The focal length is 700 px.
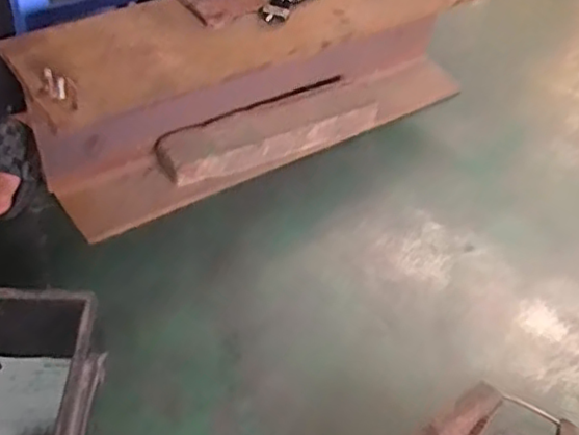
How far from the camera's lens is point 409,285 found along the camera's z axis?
92.7cm

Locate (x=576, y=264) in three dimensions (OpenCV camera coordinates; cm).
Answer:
(39.5, 6.5, 96.4)

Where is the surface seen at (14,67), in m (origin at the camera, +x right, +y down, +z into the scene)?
(-0.323, -0.176, 0.815)

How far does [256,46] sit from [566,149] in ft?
1.80

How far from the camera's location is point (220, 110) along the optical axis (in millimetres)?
1011

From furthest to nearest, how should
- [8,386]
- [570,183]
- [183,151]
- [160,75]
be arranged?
[570,183] → [183,151] → [160,75] → [8,386]

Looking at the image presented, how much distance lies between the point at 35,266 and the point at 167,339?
205 mm

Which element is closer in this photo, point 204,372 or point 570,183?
point 204,372

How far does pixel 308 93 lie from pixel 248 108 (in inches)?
3.98

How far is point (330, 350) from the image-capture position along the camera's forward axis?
0.86m

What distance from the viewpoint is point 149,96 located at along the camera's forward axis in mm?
826

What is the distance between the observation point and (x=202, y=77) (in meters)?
0.85

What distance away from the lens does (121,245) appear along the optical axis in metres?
0.92

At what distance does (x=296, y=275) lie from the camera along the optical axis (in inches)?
36.05

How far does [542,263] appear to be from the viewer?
3.162ft

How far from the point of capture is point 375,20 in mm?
979

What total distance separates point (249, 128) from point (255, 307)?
28.3cm

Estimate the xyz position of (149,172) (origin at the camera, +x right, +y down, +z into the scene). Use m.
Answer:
(-0.199, -0.064, 0.987)

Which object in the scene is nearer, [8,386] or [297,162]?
[8,386]

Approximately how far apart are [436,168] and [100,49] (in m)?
0.52

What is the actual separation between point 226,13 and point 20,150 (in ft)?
1.09

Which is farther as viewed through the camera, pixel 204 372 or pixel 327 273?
pixel 327 273

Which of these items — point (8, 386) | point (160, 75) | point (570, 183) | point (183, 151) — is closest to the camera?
point (8, 386)
